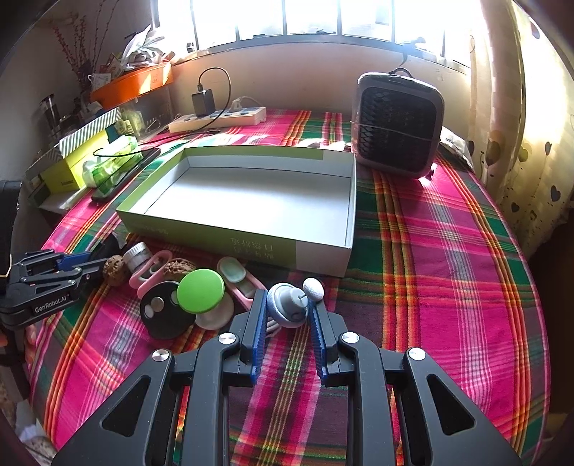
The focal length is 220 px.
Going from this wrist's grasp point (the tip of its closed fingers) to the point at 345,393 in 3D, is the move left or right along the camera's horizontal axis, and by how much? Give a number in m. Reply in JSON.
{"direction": "right", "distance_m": 0.036}

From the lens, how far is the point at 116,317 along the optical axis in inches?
5.69

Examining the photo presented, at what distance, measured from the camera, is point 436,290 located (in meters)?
0.15

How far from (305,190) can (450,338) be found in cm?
20.5

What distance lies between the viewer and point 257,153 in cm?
26.3

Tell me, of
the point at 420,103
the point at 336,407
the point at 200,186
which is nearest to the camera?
the point at 336,407

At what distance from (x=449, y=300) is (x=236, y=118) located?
1.582 feet

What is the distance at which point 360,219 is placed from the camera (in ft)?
0.68

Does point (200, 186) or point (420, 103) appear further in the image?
point (200, 186)

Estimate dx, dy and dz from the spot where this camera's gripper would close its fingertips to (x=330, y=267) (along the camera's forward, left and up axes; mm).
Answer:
(29, -32, 17)

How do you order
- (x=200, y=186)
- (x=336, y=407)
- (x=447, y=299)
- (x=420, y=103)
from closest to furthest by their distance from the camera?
(x=336, y=407) → (x=447, y=299) → (x=420, y=103) → (x=200, y=186)

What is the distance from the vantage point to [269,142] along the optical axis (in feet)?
1.13

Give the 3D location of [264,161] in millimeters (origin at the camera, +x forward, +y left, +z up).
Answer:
(269, 26, 101)

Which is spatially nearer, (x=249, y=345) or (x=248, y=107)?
(x=249, y=345)

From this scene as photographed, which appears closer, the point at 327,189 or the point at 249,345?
the point at 249,345

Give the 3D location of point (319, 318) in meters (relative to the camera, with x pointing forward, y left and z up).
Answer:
(0.091, -0.015, -0.034)

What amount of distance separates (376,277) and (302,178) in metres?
0.15

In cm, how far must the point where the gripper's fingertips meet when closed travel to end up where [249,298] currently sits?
2.8

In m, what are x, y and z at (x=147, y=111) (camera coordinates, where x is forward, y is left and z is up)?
(0.477, 0.410, 0.384)

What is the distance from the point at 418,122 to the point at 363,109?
69 millimetres

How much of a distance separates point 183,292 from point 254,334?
0.238ft

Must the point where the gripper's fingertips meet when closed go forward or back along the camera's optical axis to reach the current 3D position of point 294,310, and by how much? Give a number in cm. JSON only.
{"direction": "back", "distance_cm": 2.2}

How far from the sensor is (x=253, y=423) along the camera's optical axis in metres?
0.10

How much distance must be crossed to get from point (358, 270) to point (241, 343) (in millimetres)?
120

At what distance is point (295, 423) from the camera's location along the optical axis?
97 millimetres

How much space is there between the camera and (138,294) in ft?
0.48

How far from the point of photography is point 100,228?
0.23 meters
